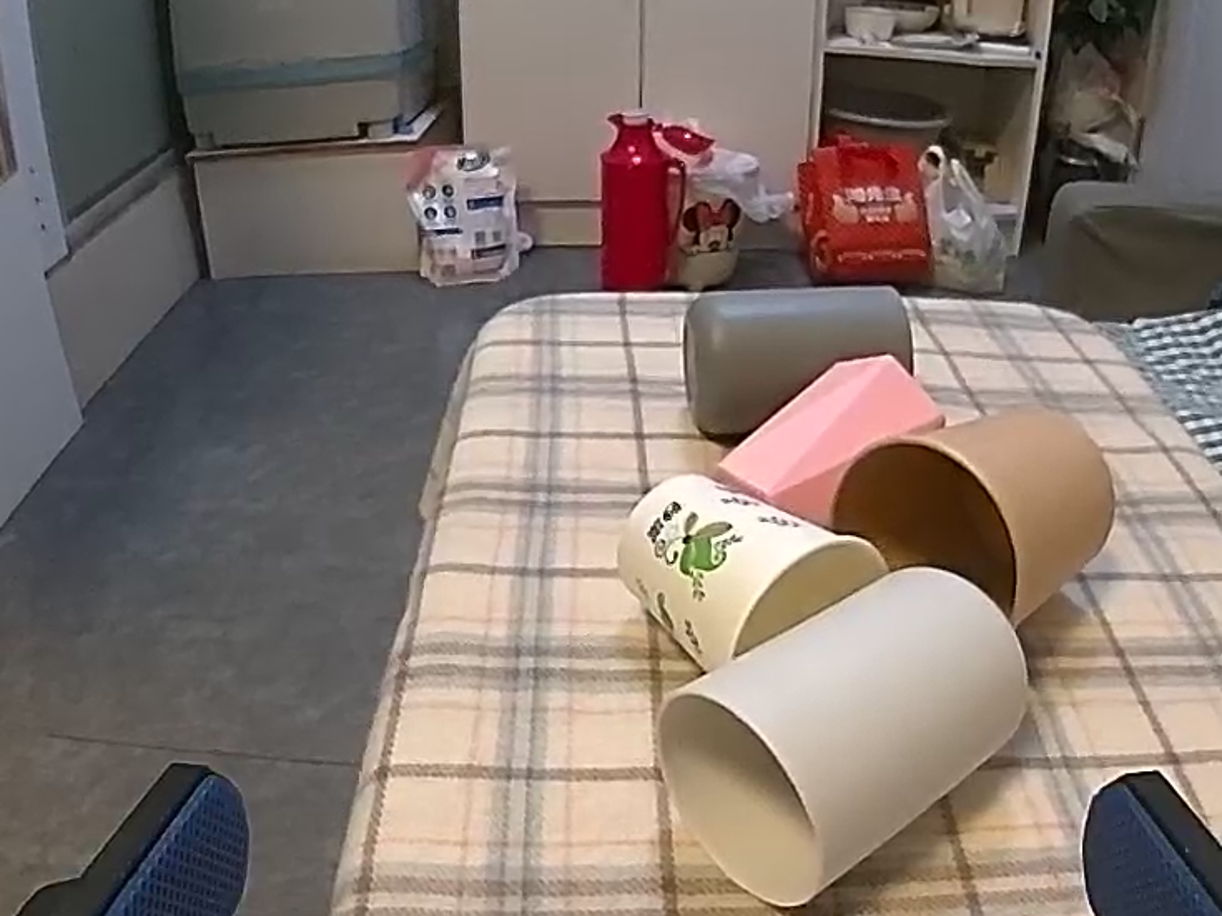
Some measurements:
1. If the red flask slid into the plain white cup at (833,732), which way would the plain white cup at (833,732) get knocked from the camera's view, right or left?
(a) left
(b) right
b
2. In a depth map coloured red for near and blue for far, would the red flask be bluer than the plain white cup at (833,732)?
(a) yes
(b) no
a
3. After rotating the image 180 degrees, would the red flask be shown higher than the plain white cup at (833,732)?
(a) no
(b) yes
a
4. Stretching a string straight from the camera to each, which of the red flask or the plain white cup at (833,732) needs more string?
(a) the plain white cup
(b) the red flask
b
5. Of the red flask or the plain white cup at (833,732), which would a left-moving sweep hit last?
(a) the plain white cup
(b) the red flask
b
